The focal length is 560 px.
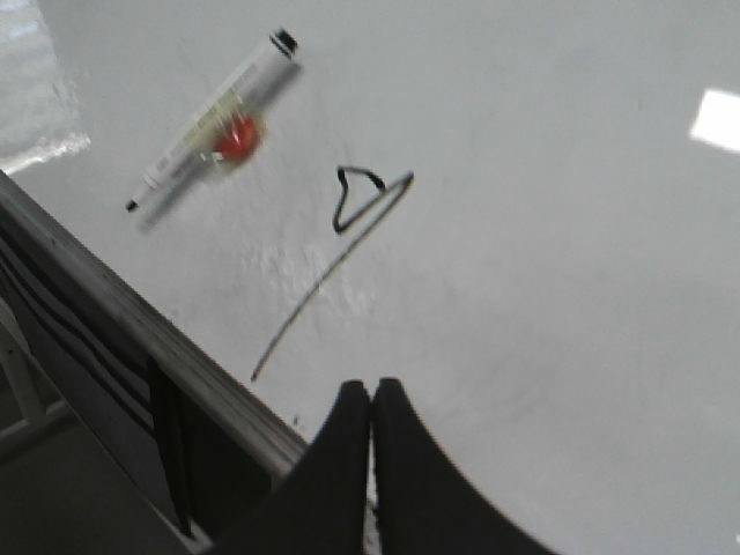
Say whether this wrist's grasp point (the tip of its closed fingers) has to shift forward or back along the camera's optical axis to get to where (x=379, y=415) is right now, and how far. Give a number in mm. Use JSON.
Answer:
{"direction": "back", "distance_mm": 23}

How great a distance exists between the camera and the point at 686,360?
0.703ft

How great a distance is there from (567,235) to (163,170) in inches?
9.03

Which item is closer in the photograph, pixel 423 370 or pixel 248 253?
pixel 423 370

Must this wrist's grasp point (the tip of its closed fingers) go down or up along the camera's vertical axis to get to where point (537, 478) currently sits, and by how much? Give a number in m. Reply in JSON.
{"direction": "down", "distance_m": 0.052}

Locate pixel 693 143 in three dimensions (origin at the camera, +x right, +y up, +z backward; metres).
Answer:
(0.129, 0.049, -0.231)

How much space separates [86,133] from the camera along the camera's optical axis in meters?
0.381

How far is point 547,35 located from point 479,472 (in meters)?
0.200

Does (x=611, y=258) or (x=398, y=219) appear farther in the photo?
(x=398, y=219)

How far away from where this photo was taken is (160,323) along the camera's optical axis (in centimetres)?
31.4

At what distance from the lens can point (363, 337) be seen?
26.6cm

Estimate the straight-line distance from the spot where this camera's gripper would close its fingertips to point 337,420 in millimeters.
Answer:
26

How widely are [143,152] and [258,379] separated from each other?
6.60 inches

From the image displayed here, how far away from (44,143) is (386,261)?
0.282 meters

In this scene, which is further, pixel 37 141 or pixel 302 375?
pixel 37 141

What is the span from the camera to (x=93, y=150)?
0.373m

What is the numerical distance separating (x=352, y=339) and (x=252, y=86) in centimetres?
16.4

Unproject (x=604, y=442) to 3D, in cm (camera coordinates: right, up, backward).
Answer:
(8.8, -6.8, -21.9)

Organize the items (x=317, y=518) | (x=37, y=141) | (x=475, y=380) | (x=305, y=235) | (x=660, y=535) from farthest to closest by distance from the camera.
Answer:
(x=37, y=141) > (x=305, y=235) > (x=475, y=380) > (x=660, y=535) > (x=317, y=518)

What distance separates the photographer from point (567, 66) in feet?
0.853

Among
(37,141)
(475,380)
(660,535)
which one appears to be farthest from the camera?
(37,141)

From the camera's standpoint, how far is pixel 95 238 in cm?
35.2

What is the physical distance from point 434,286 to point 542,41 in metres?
0.126

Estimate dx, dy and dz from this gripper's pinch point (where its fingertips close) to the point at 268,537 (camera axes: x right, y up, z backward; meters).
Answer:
(-0.013, 0.001, 0.053)

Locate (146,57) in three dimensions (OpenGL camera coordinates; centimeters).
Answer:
(-15.0, 13.7, -37.5)

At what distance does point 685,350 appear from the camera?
0.706ft

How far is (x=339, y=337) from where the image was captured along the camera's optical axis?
0.270 m
